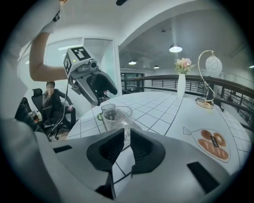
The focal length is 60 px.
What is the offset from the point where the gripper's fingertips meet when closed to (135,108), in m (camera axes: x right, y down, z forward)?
(0.053, -0.005, 0.218)

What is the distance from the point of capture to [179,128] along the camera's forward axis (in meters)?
0.15

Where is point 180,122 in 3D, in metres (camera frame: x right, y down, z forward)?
(0.204, 0.085, 0.180)

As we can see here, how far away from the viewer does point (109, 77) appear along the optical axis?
0.21 metres

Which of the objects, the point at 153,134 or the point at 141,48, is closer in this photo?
the point at 153,134

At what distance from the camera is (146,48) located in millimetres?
3056

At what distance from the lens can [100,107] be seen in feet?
1.27

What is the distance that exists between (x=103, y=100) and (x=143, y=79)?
2654 mm

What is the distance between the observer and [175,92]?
0.60m

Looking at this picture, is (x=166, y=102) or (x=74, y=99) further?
(x=74, y=99)

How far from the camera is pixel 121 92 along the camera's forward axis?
6.479ft

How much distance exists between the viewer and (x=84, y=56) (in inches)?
5.20

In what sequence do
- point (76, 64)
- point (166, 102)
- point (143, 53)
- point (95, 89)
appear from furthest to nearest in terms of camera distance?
1. point (143, 53)
2. point (166, 102)
3. point (95, 89)
4. point (76, 64)

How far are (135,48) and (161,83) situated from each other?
4.15 metres

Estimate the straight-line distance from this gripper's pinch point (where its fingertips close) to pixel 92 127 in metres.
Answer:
0.16

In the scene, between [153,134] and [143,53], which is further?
[143,53]

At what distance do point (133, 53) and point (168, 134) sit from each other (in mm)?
4833

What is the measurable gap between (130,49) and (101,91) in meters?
4.35

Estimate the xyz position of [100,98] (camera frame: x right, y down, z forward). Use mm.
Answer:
(-1475, -110, 3181)

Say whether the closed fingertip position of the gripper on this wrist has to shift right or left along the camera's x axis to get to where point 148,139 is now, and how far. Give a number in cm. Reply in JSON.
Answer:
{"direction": "right", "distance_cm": 3.4}

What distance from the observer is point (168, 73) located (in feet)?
14.62

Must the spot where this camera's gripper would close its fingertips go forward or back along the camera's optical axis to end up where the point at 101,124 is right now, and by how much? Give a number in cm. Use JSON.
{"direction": "forward", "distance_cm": 10.8}

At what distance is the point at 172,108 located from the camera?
0.28 metres

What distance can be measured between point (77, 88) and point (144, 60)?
508.6cm

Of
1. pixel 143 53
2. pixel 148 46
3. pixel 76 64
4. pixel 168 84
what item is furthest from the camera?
pixel 168 84

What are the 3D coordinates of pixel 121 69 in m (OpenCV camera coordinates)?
(-0.452, -2.545, 4.609)

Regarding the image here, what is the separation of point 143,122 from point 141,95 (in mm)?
372
